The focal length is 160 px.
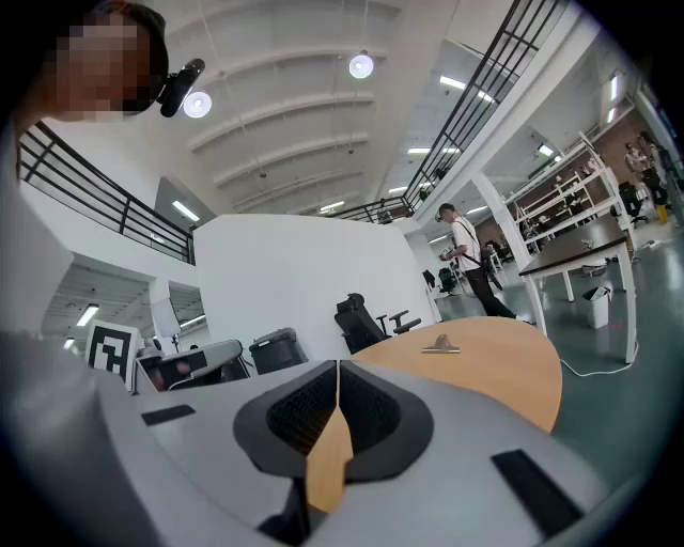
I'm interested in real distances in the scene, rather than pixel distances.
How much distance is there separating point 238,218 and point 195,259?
1.190 metres

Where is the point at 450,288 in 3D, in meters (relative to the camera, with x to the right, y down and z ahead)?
(4.005, 0.432, 5.179)

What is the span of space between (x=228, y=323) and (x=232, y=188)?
454.5 cm

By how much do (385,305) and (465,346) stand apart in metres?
2.171

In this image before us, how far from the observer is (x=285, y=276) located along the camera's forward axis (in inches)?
99.58

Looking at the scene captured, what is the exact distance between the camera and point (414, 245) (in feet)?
17.764

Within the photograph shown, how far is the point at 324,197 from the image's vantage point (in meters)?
6.755

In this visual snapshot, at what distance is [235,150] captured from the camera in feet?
10.829

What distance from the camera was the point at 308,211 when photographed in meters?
6.882

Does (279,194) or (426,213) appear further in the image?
(279,194)

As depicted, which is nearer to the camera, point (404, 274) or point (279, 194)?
point (404, 274)

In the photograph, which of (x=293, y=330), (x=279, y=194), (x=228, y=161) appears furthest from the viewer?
(x=279, y=194)

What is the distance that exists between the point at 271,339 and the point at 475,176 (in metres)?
4.593

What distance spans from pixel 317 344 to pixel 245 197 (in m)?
5.547

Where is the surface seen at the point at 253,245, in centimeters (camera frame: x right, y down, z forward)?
(-149.1, -55.3, 257.5)

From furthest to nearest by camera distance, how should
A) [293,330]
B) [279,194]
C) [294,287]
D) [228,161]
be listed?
[279,194] > [228,161] > [294,287] > [293,330]

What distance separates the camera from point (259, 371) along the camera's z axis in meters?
1.616

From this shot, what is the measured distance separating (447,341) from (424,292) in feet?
8.125

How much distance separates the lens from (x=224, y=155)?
3.258 metres

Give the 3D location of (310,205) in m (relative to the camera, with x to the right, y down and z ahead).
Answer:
(-1.324, -3.209, 6.824)

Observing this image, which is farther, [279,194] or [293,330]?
[279,194]

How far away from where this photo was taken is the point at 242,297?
2388 millimetres

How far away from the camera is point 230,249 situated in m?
2.519
